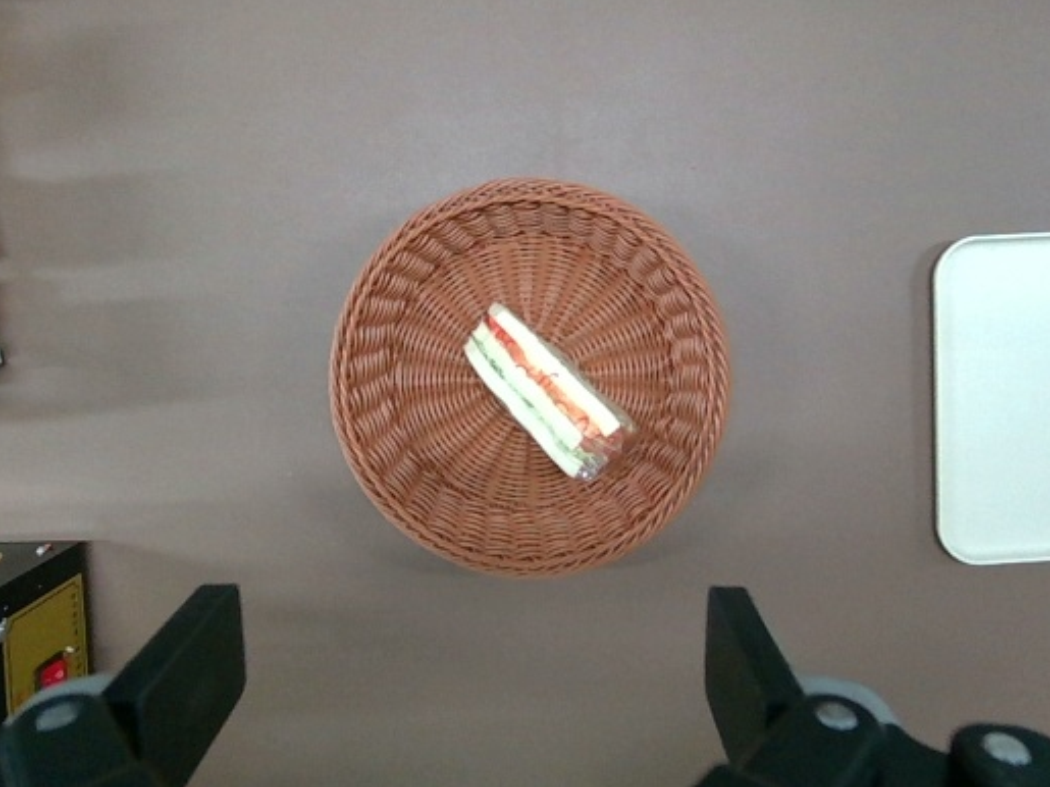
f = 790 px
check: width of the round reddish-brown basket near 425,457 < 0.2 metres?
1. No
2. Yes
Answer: 1.
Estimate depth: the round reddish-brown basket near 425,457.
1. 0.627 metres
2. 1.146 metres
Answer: 1.
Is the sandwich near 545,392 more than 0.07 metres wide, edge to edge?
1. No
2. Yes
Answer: 1.
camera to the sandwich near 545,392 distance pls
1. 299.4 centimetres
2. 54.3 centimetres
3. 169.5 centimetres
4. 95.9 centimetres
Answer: 2.
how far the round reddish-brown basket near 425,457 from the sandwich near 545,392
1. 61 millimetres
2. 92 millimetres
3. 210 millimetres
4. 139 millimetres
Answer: 4.
